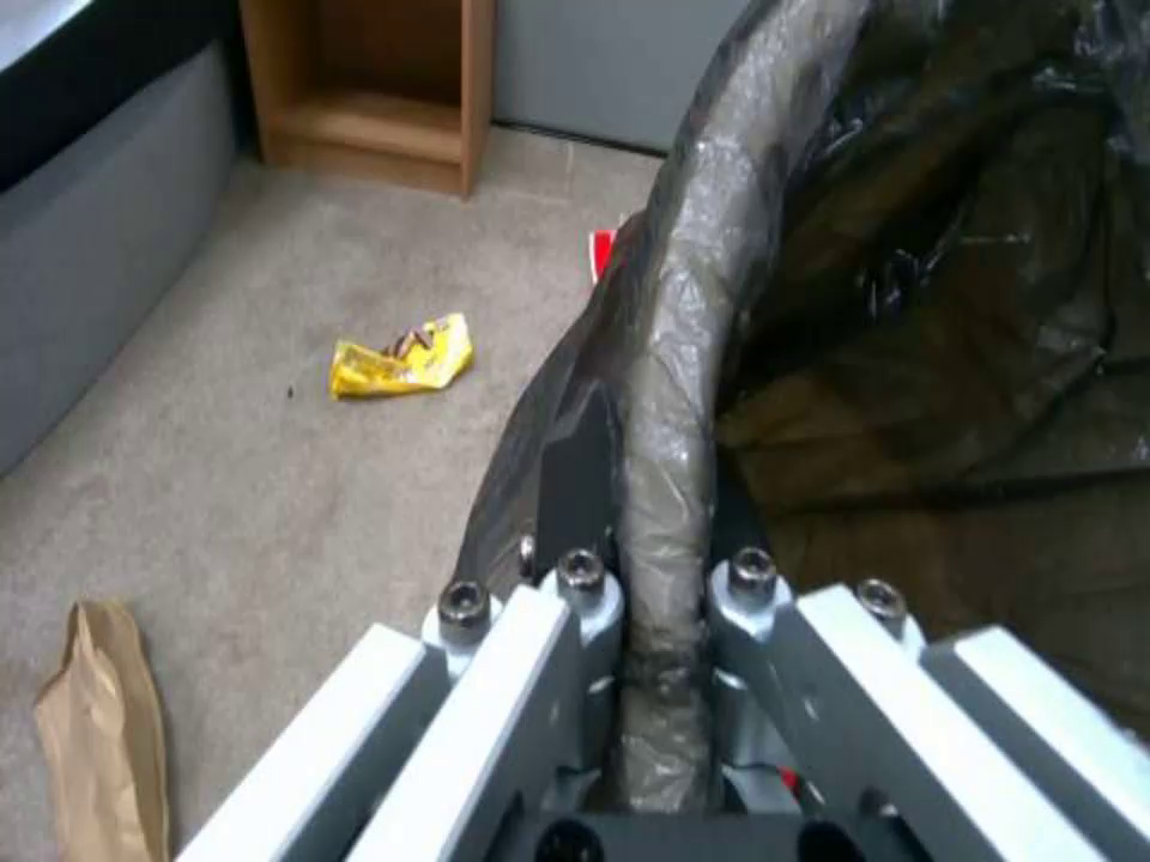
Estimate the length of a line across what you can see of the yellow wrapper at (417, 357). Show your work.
Physical size ~ 18.3 cm
Edges: (330, 379), (471, 345)
Size in the image = sqrt((471 - 330)**2 + (379 - 345)**2) = 145 px
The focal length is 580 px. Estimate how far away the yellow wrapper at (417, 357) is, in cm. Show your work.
Distance = focal length * physical size / size in the image = 580 * 18.3 / 145 = 73.2 cm
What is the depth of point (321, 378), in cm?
76.4
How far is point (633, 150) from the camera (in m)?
1.333
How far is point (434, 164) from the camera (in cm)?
107.7
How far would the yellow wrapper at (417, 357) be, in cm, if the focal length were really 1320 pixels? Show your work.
Distance = focal length * physical size / size in the image = 1320 * 18.3 / 145 = 166.6 cm
